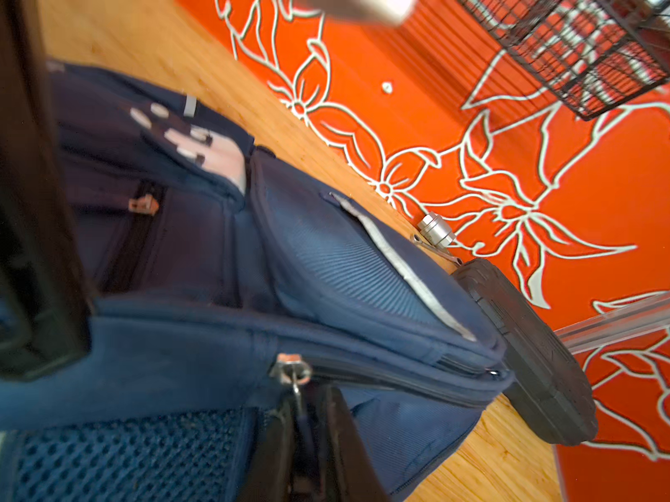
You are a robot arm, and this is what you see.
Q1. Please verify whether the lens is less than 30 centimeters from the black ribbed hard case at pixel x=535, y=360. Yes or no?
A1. No

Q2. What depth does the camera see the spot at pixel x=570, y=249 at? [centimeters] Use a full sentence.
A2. From where the picture was taken, the spot at pixel x=570, y=249 is about 54.1 centimeters away.

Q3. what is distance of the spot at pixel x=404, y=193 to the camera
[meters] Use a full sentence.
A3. The spot at pixel x=404, y=193 appears at a camera distance of 0.584 meters.

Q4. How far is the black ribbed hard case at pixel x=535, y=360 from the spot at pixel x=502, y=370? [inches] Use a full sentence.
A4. The actual distance between the black ribbed hard case at pixel x=535, y=360 and the spot at pixel x=502, y=370 is close to 13.2 inches.

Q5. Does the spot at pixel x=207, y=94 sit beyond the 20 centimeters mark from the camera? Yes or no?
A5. Yes

